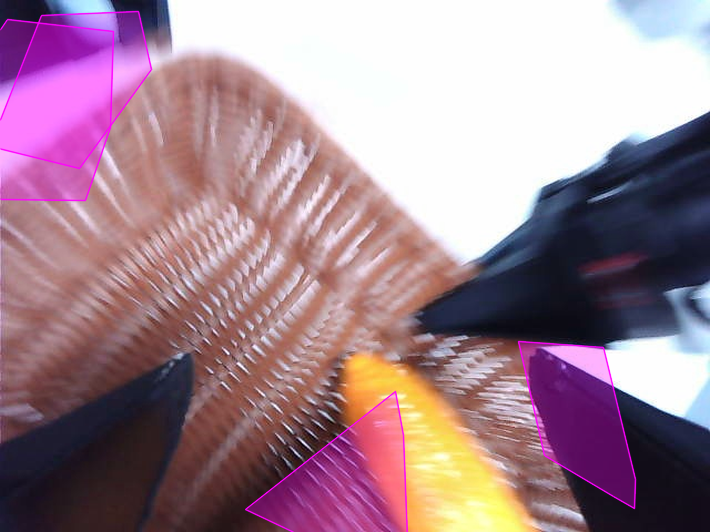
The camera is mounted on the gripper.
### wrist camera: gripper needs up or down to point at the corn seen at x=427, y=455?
down

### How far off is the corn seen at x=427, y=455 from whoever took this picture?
22.3 centimeters

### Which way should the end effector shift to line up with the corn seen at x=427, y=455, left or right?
right

